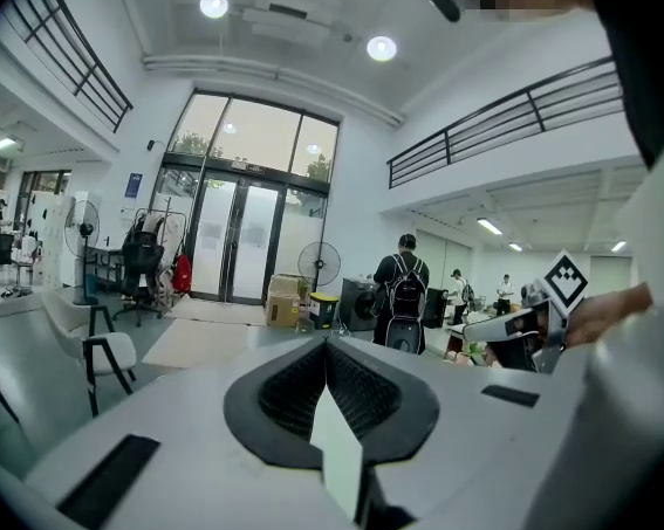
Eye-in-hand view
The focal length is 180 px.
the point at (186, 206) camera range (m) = 2.57
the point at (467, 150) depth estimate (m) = 2.03
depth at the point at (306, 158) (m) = 3.35
